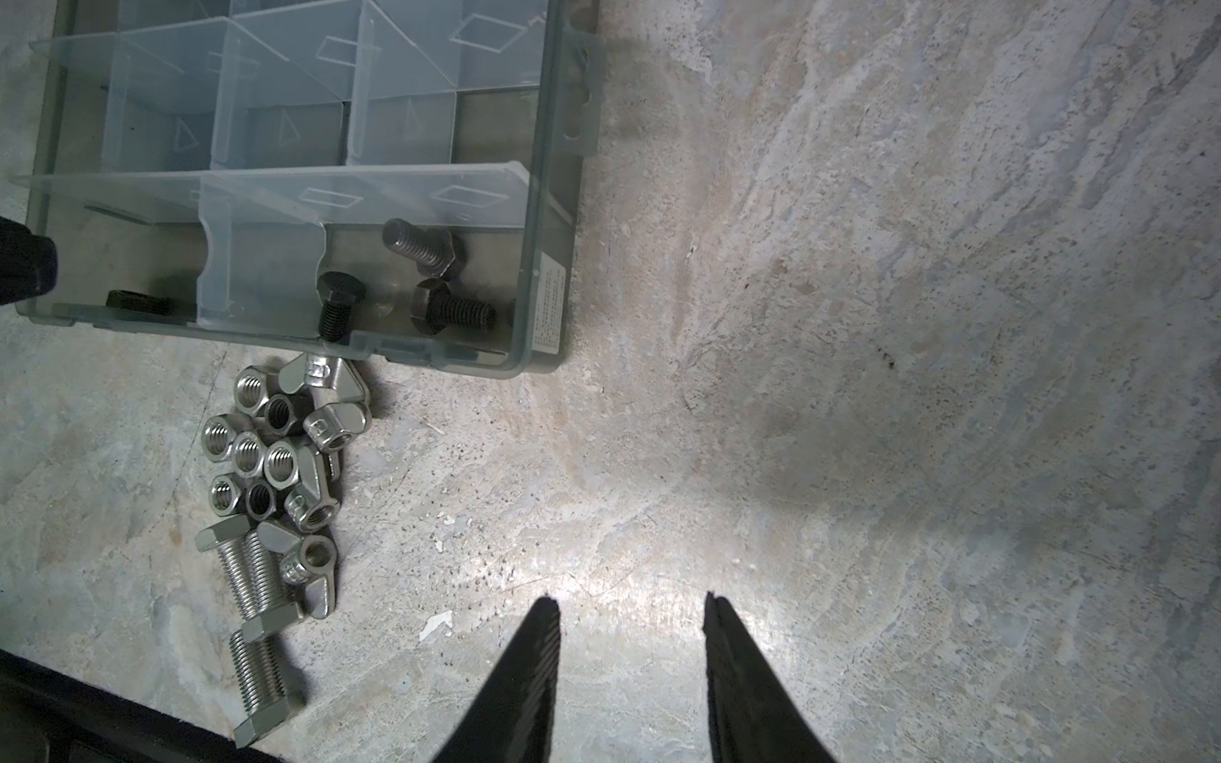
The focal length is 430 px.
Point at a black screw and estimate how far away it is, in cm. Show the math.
Location: (439, 311)
Edges: (409, 306), (491, 306)
Size in pixels = 491 - 409 = 82 px
Actual size ~ 3.6 cm
Depth = focal length * actual size / size in pixels = 430 * 3.6 / 82 = 18.9 cm
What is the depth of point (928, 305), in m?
0.16
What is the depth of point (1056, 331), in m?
0.15
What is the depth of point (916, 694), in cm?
15.6
